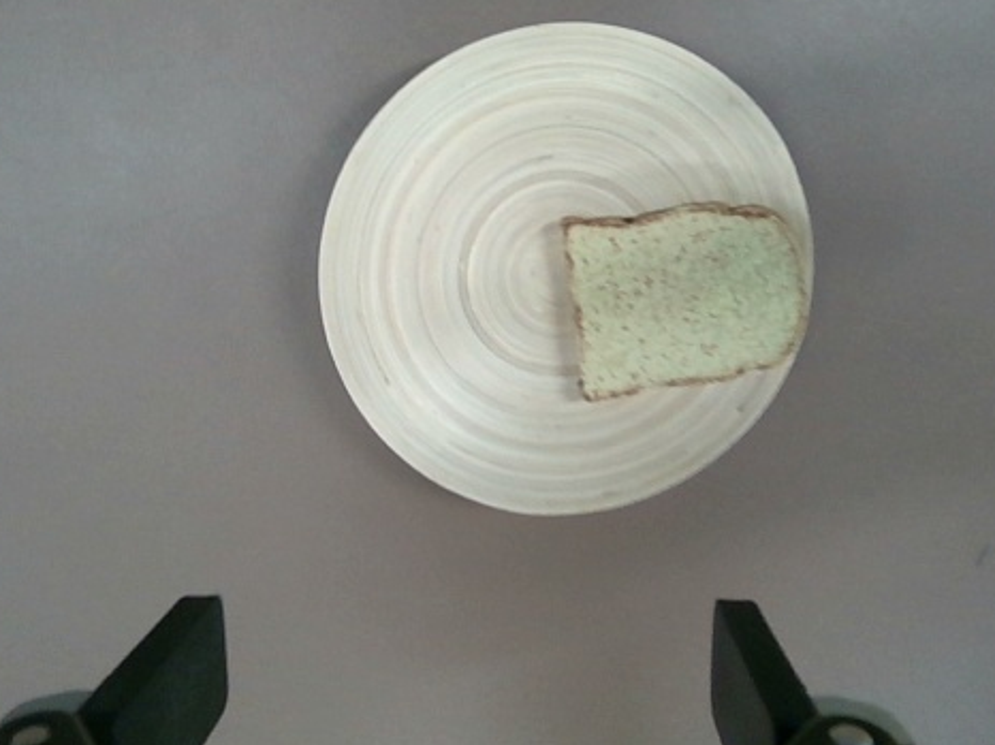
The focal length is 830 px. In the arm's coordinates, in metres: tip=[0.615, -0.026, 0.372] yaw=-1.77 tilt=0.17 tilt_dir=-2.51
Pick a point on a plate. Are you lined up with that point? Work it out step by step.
Plate: pixel (541, 124)
Spot straight below the gripper: (430, 319)
Error right in the picture ≈ 0.071 m
Error up in the picture ≈ 0.117 m
Picture right, in the arm's axes = (cos(yaw), sin(yaw)) = (cos(-1.77), sin(-1.77)) = (-0.198, -0.980)
Picture up, in the arm's axes = (-sin(yaw), cos(yaw)) = (0.980, -0.198)
Move = error right × picture right + error up × picture up = 0.071 × (-0.198, -0.980) + 0.117 × (0.980, -0.198) = (0.101, -0.093) m
Goal = tip + move = (0.615, -0.026) + (0.101, -0.093) = (0.716, -0.119) m
Length of the move = √(0.101² + (-0.093)²) = 0.137 m
Lined up (within 0.02 m)? 0.137 ≥ 0.02, so no
